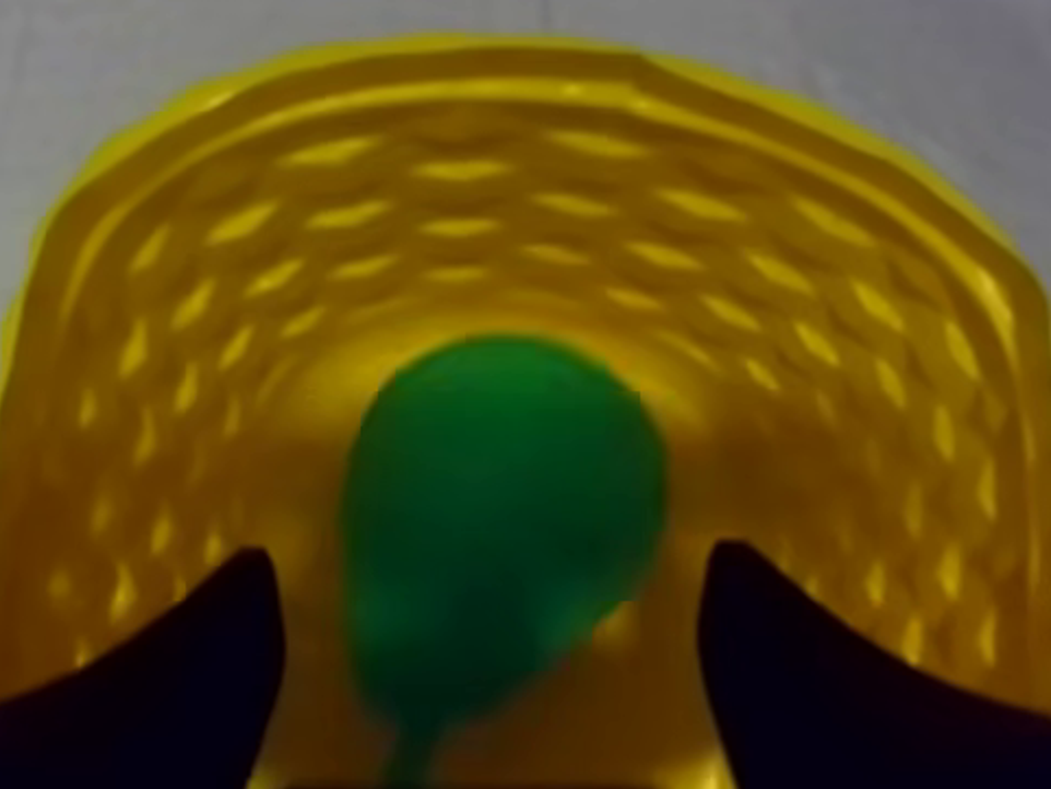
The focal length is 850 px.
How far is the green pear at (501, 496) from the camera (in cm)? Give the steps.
Real span ≈ 9.7 cm
Edges: (347, 636), (624, 385)
Span in pixels = √((624 − 347)² + (636 − 385)²) = 374 px
Distance = focal length × real span / span in pixels = 850 × 9.7 / 374 = 22.0 cm
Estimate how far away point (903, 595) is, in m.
0.17
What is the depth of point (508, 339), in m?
0.22
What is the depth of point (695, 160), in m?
0.16
